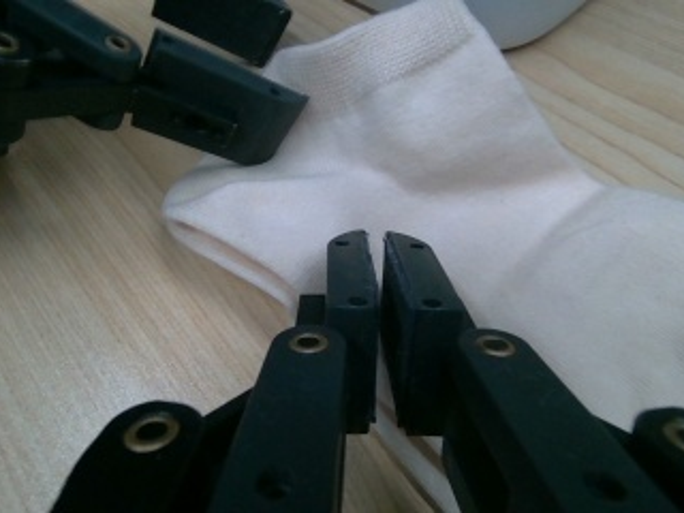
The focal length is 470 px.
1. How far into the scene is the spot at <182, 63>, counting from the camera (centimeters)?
roughly 10.4 centimeters
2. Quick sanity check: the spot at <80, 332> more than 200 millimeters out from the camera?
no
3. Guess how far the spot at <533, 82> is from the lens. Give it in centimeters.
roughly 14.8 centimeters
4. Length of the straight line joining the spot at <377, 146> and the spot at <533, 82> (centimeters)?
roughly 7.6 centimeters
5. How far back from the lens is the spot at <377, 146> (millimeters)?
roughly 104 millimeters
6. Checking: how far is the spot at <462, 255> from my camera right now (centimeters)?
roughly 9.8 centimeters
